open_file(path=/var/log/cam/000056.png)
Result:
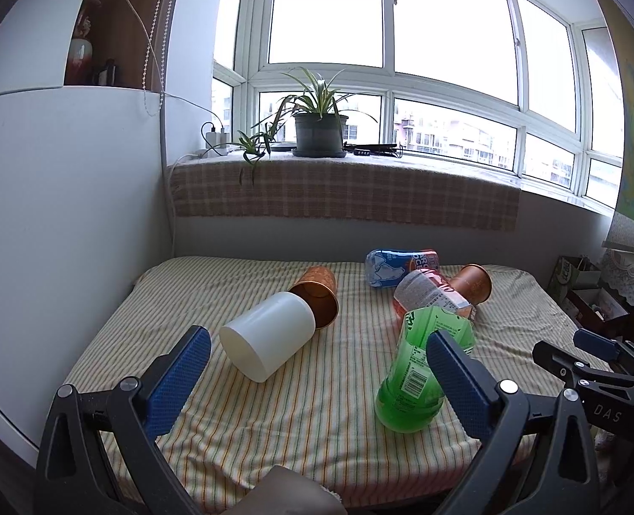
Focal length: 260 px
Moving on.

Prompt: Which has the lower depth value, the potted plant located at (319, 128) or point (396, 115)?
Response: the potted plant located at (319, 128)

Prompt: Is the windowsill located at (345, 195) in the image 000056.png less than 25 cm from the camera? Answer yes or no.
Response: no

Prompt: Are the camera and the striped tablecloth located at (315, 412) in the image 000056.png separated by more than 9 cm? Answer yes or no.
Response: yes

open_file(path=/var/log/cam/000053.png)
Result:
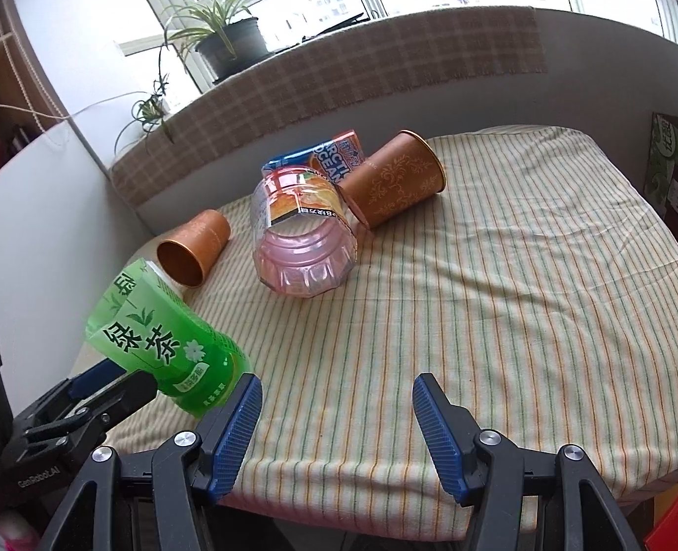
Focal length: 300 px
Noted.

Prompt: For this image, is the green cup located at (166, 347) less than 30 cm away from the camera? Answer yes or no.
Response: yes

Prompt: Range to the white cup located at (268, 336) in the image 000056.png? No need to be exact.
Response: 25 cm

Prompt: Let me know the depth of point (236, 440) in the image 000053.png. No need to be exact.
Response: 8 cm

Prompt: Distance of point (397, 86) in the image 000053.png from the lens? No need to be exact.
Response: 41 cm

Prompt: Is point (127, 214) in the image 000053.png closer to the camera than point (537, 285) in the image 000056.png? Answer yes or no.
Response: no

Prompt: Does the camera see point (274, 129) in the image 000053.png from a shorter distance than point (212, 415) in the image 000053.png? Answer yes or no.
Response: no

